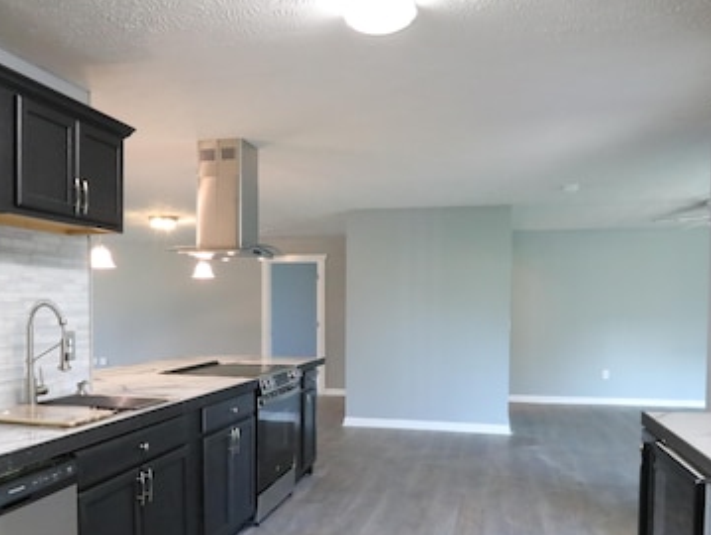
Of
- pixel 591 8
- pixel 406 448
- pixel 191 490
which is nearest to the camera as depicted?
pixel 591 8

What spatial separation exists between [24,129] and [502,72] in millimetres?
2017

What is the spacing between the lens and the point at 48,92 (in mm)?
2490

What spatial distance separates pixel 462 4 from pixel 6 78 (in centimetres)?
163

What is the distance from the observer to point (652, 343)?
27.7 feet

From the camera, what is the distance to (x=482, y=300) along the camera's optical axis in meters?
6.63

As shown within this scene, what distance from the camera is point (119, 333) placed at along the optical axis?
9957mm

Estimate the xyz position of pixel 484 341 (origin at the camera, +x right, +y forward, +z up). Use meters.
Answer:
(1.30, 6.61, -0.78)

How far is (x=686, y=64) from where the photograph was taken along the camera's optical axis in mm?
2980

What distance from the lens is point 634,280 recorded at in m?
8.51

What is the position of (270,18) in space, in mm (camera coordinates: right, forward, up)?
(-318, 2460, 897)

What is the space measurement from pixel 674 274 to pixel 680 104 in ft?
18.2

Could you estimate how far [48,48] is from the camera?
2706 mm

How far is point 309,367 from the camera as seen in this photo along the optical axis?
187 inches

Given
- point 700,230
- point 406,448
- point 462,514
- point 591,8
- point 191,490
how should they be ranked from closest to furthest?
point 591,8 → point 191,490 → point 462,514 → point 406,448 → point 700,230

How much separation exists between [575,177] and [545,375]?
404 centimetres

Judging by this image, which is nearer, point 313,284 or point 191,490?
point 191,490

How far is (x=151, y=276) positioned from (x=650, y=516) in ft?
28.8

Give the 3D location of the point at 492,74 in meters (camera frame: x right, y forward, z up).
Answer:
(0.61, 3.07, 0.86)

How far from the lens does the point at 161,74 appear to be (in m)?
3.02

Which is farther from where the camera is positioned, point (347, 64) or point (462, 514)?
point (462, 514)

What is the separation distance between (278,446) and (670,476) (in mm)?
2560
